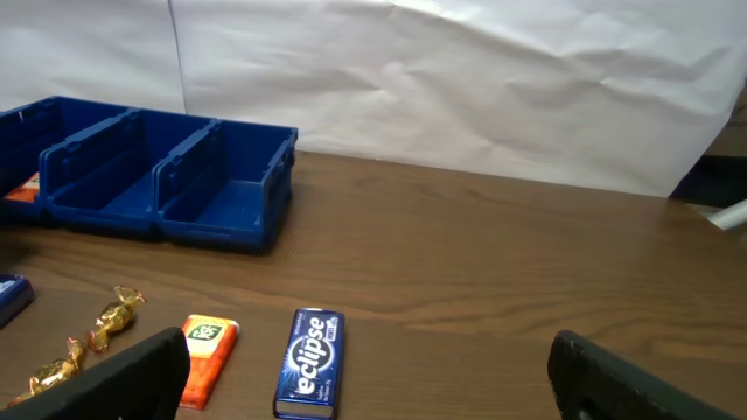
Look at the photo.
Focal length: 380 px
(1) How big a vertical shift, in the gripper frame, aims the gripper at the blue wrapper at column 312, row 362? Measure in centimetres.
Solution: 13.3 down
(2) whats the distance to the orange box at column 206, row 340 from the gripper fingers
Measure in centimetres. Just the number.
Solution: 4.1
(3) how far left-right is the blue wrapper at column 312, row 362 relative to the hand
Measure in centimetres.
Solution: 4.1 to the left
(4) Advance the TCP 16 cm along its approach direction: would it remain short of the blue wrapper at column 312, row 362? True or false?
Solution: false
